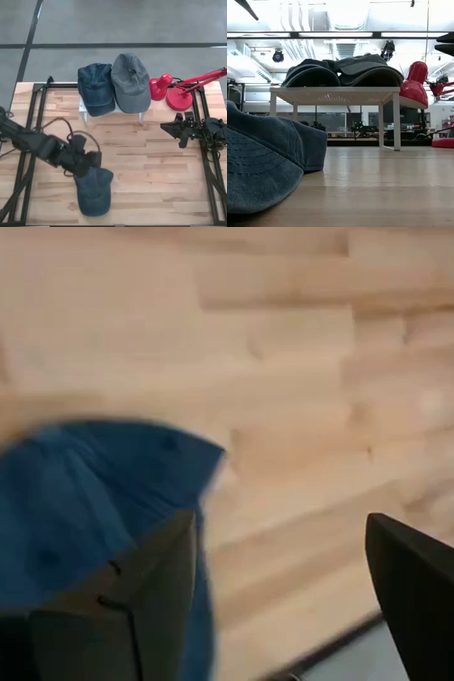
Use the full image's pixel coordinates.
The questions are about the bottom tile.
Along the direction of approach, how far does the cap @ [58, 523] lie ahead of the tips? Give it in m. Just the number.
0.121
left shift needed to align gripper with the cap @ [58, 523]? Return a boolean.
true
